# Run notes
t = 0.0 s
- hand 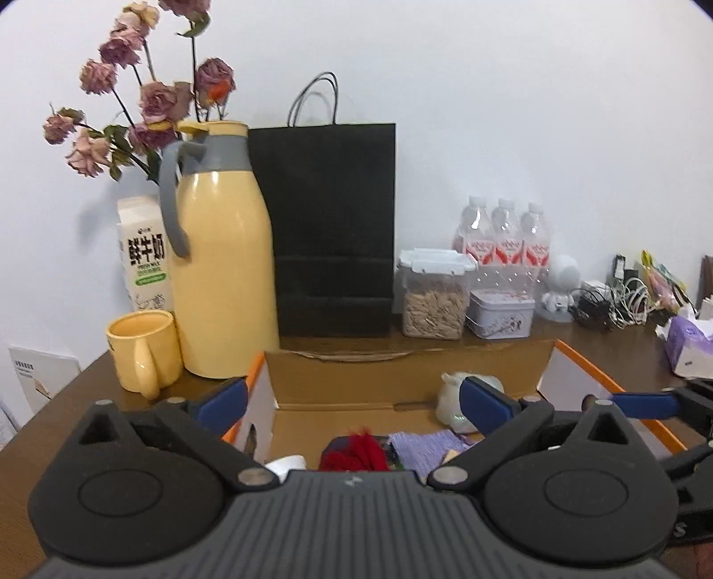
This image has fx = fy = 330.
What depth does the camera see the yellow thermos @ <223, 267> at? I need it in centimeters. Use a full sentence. The camera sees the yellow thermos @ <223, 267> at a depth of 35.0 centimeters.
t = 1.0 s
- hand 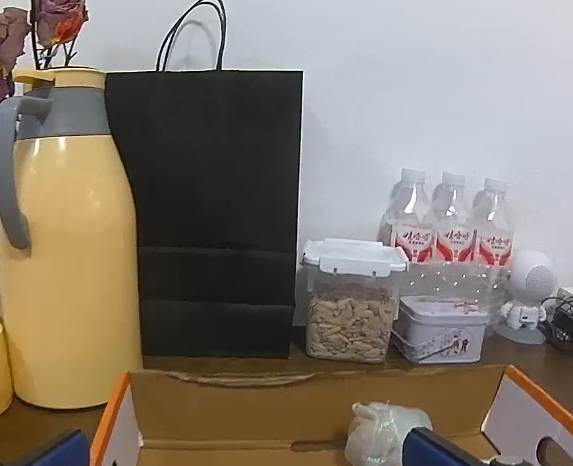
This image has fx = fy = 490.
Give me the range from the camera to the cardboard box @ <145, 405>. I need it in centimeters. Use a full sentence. Along the camera's viewing axis, the cardboard box @ <145, 405> is 34.8 centimeters out.
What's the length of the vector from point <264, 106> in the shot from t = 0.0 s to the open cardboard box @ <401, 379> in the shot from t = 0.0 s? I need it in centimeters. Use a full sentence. The real-world distance between point <264, 106> in the shot from t = 0.0 s and the open cardboard box @ <401, 379> in the shot from t = 0.0 s is approximately 51.1 centimeters.
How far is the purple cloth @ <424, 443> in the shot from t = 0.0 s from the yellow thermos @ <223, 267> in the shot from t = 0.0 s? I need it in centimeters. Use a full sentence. The direct distance between the purple cloth @ <424, 443> in the shot from t = 0.0 s and the yellow thermos @ <223, 267> in the shot from t = 0.0 s works out to 27.2 centimeters.
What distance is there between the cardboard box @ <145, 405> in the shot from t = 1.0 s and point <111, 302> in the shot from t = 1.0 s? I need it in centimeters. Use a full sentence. Point <111, 302> in the shot from t = 1.0 s lies at a distance from the cardboard box @ <145, 405> in the shot from t = 1.0 s of about 11.2 centimeters.
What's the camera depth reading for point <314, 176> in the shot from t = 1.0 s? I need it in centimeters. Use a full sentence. The z-distance from the camera to point <314, 176> in the shot from t = 1.0 s is 65.2 centimeters.
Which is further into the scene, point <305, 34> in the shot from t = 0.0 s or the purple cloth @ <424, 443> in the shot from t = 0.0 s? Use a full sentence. Of point <305, 34> in the shot from t = 0.0 s and the purple cloth @ <424, 443> in the shot from t = 0.0 s, the one sitting further away is point <305, 34> in the shot from t = 0.0 s.
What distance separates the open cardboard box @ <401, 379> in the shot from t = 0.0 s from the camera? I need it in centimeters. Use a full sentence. The depth of the open cardboard box @ <401, 379> in the shot from t = 0.0 s is 32.7 centimeters.
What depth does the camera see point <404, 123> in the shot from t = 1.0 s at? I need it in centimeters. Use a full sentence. The distance between the camera and point <404, 123> in the shot from t = 1.0 s comes out to 65.2 centimeters.
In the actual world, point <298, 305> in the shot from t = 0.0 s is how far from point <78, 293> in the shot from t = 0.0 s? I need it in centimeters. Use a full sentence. The Euclidean distance from point <298, 305> in the shot from t = 0.0 s to point <78, 293> in the shot from t = 0.0 s measures 59.7 centimeters.
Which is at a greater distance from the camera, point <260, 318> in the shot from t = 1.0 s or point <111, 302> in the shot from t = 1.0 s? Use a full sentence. Between point <260, 318> in the shot from t = 1.0 s and point <111, 302> in the shot from t = 1.0 s, the greater distance from the camera belongs to point <260, 318> in the shot from t = 1.0 s.
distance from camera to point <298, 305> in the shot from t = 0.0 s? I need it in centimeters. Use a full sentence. The distance between the lens and point <298, 305> in the shot from t = 0.0 s is 50.6 centimeters.
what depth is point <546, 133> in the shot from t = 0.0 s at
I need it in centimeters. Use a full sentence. The photo places point <546, 133> in the shot from t = 0.0 s at a depth of 52.9 centimeters.
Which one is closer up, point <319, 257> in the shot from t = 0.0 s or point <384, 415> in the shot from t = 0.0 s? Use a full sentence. Of point <319, 257> in the shot from t = 0.0 s and point <384, 415> in the shot from t = 0.0 s, nearest the camera position is point <384, 415> in the shot from t = 0.0 s.
